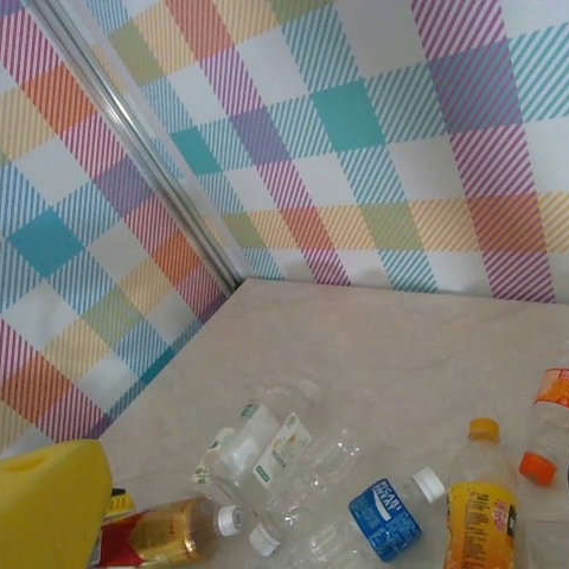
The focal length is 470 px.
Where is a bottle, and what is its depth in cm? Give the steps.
Location: (484, 479)
Opposite edges: (448, 492), (514, 495)
Size in the image = sqrt((514 - 448)^2 + (495 - 492)^2) = 66 px
True size: about 5.8 cm
Depth = focal length * true size / size in the image = 470 * 5.8 / 66 = 41.3 cm
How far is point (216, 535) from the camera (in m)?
0.543
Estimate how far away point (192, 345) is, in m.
0.908
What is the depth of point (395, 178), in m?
0.636
